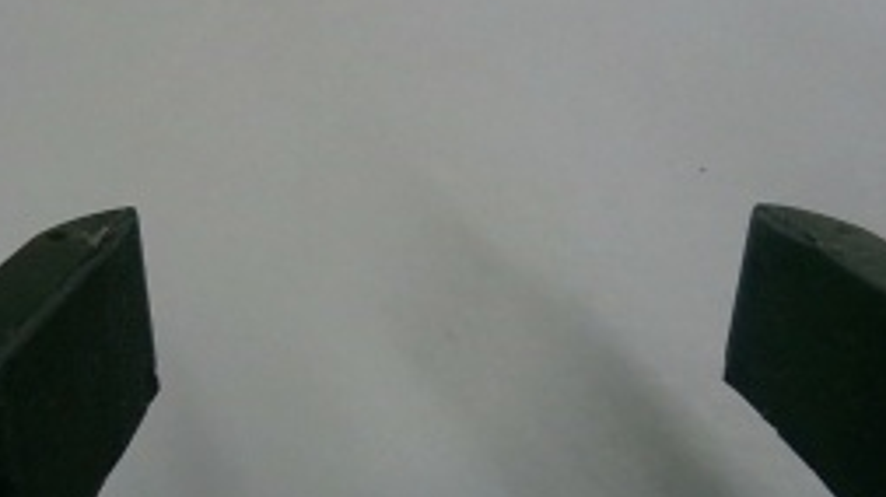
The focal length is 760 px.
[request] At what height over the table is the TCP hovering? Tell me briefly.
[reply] To bring its tips level with the table, the hand must descend 3.4 cm.
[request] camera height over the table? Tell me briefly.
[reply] The lens's height over the table is 13.7 cm.
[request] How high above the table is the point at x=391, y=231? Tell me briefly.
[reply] Measured up from the table, the point at x=391, y=231 is at 0.0 cm.
